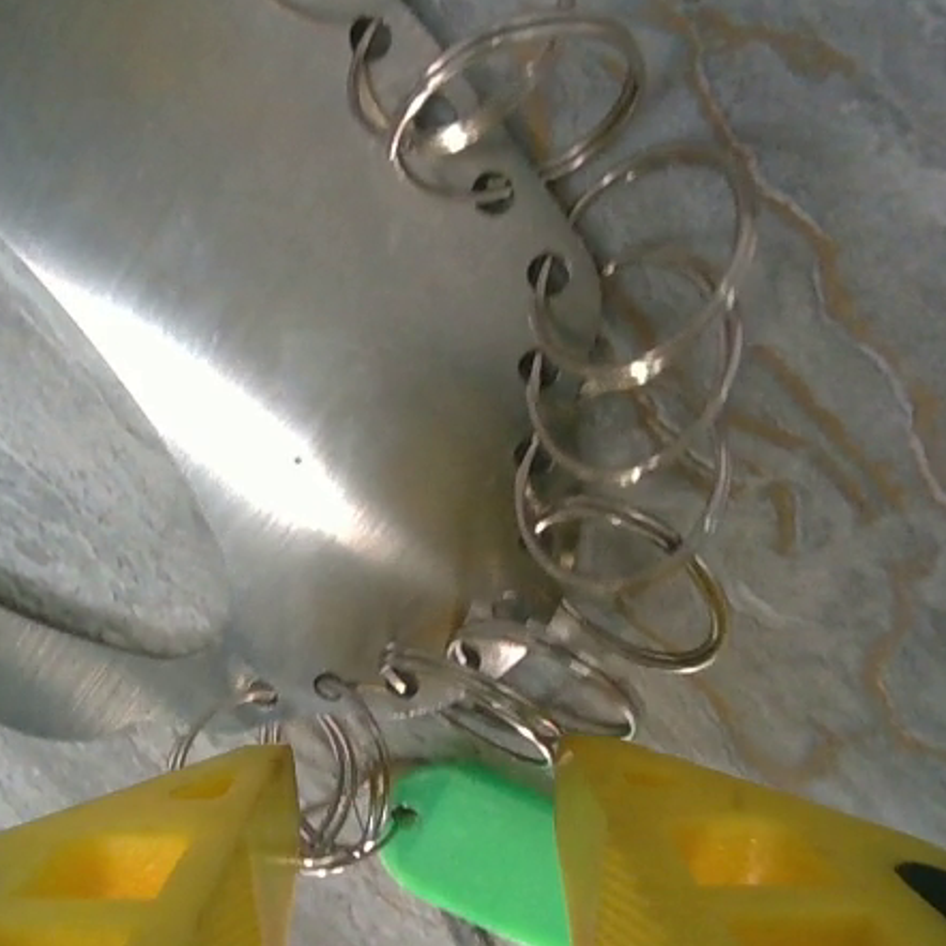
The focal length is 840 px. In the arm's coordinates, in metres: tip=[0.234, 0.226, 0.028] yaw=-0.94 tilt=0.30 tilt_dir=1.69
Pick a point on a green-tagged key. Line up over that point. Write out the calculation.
Green-tagged key: pixel (480, 859)
Where the gripper would land: (453, 713)
Offset right in the image ≈ 0.004 m
Offset up in the image ≈ -0.019 m
Image right, in the arm's axes = (cos(yaw), sin(yaw)) = (cos(-0.94), sin(-0.94)) = (0.590, -0.808)
Image up, in the arm's axes = (-sin(yaw), cos(yaw)) = (0.808, 0.590)
Move = offset right × image right + offset up × image up = 0.004 × (0.590, -0.808) + (-0.019) × (0.808, 0.590) = (-0.013, -0.014) m
New position = tip + move = (0.234, 0.226) + (-0.013, -0.014) = (0.221, 0.212) m
Distance to move = √((-0.013)² + (-0.014)²) = 0.019 m
Already lined up (within 0.02 m)? 0.019 < 0.02, so yes
